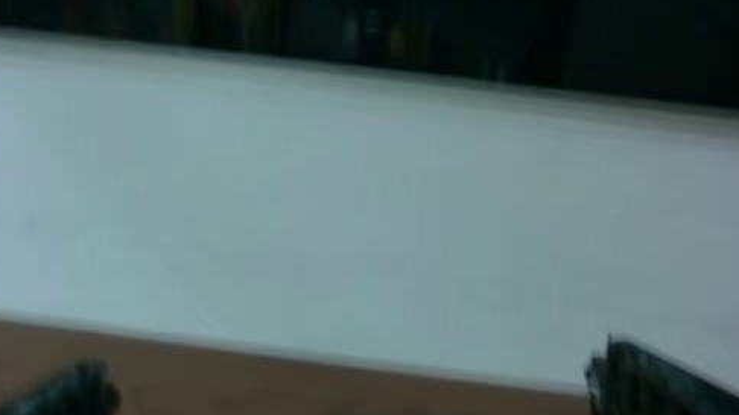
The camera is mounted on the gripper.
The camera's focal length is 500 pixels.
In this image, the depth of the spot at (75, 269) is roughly 63 cm.
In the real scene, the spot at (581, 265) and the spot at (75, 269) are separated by 66 cm, point to point.
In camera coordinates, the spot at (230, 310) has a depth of 65 cm.
